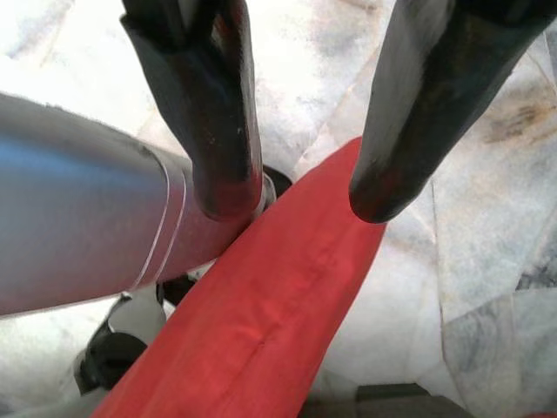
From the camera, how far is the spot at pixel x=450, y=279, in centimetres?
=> About 67.6 centimetres
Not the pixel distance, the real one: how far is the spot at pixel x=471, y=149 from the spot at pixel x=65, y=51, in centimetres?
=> About 82.5 centimetres
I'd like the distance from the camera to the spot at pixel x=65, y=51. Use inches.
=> About 26.7 inches
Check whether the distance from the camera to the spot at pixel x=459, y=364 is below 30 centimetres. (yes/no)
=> No
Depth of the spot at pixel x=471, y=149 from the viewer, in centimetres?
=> About 65.6 centimetres
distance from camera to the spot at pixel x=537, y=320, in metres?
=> About 0.674 metres
